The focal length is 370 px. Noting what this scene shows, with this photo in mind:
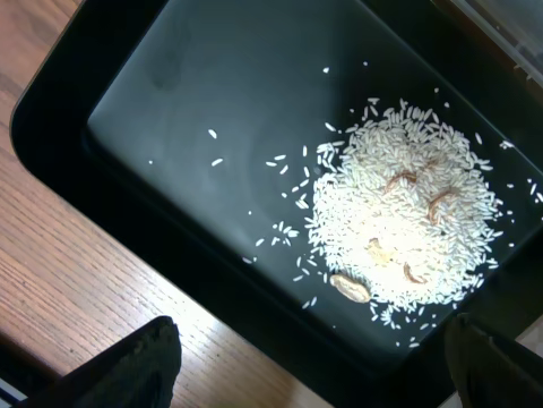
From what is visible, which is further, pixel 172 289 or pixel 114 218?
pixel 172 289

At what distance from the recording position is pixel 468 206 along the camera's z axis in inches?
8.00

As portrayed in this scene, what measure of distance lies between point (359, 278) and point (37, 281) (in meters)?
0.212

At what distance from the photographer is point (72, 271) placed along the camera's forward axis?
25.6 cm

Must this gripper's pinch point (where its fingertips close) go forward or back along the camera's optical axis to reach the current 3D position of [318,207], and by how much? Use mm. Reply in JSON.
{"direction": "forward", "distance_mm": 124}

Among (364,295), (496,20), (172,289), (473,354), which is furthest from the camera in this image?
(172,289)

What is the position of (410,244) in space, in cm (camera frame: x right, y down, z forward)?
(8.1, 2.4, 20.8)

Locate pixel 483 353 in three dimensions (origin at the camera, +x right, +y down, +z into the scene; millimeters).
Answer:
(45, 32, 73)

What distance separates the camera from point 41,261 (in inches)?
10.11

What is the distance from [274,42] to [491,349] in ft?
0.604

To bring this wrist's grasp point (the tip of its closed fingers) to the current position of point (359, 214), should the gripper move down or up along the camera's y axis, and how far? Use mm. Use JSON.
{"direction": "up", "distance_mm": 28}

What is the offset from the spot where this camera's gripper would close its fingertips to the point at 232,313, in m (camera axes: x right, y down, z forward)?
(-0.031, 0.027, 0.113)

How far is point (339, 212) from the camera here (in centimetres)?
21.6

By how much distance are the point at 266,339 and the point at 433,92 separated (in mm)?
168

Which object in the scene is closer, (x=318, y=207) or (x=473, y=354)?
(x=473, y=354)

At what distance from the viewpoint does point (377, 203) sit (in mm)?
209

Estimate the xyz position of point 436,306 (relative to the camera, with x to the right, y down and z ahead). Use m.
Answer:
(0.105, 0.065, 0.223)

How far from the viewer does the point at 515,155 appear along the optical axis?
0.197m

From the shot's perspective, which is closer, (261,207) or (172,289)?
(261,207)

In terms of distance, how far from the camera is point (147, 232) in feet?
0.712

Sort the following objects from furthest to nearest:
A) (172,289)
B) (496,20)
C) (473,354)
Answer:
(172,289), (496,20), (473,354)

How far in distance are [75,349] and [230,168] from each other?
17.1 cm

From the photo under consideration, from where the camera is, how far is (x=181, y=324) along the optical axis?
0.254m

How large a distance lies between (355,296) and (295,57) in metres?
0.147

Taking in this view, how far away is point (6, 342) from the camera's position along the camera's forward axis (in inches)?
10.78

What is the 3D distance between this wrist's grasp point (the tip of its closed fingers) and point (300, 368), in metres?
0.128

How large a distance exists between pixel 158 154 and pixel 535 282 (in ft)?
0.754
